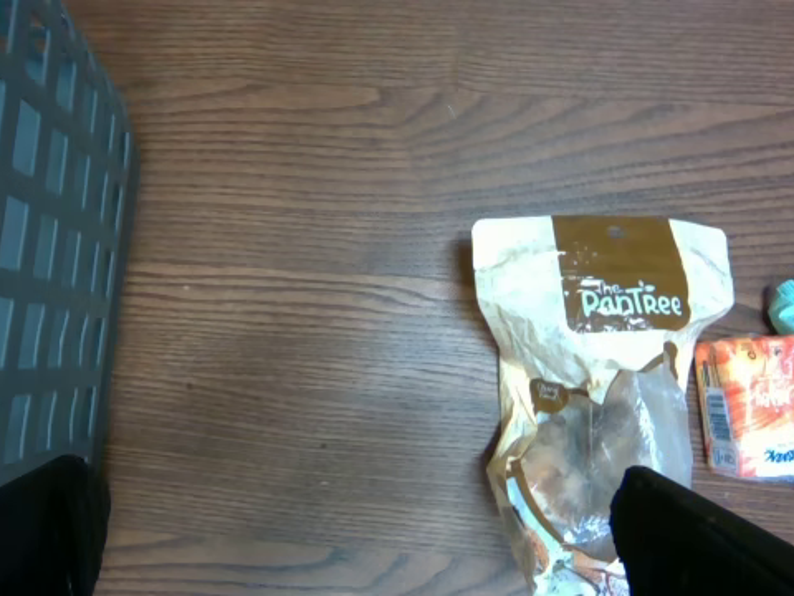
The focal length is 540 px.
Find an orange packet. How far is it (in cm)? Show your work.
Position in the image: (758, 383)
Edge pixels: (755, 337), (773, 477)
Apparent span = sqrt((773 - 755)**2 + (477 - 337)**2) = 141 px
True span ~ 7.5 cm
Depth = focal length * true span / apparent span = 540 * 7.5 / 141 = 28.7 cm
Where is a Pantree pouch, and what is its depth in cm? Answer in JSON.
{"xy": [604, 288], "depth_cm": 28.0}
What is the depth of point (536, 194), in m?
0.34
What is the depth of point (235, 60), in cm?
35.2
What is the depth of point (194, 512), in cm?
31.8
